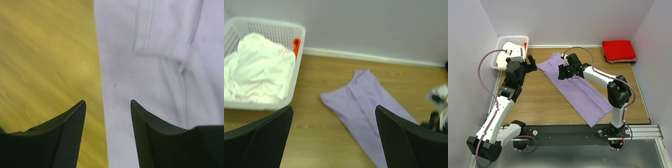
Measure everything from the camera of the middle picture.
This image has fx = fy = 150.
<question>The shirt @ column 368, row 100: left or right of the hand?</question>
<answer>Compared with the jaws, the shirt @ column 368, row 100 is off to the right.</answer>
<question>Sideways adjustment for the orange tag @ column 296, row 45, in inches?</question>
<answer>For the fingers to line up with the orange tag @ column 296, row 45, the hand should shift 5.5 inches left.</answer>
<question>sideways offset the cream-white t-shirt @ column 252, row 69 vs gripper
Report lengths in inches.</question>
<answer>The left/right gap between the gripper fingers and the cream-white t-shirt @ column 252, row 69 measures 10.1 inches left.</answer>
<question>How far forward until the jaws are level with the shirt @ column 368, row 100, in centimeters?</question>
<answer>In the gripper's forward direction, the gap from the tips to the shirt @ column 368, row 100 measures 23.6 centimeters.</answer>
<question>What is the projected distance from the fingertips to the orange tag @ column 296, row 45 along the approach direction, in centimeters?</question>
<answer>The forward offset of the orange tag @ column 296, row 45 from the gripper's fingertips along the tool axis is 35.9 centimeters.</answer>
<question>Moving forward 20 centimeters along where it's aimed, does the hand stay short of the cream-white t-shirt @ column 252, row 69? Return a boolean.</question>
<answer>true</answer>
